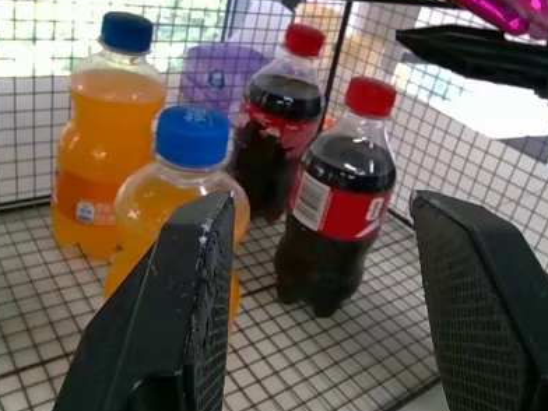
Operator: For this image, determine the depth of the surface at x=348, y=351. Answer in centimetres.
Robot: 34.6 centimetres.
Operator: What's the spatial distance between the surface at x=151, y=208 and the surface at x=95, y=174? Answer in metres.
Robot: 0.111 metres.
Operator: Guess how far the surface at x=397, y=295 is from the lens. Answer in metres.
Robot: 0.400 metres.
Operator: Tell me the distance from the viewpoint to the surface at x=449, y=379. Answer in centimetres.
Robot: 8.7 centimetres.
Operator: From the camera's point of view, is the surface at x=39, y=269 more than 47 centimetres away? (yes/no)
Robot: No.
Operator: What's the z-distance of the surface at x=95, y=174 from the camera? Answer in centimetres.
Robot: 32.5 centimetres.
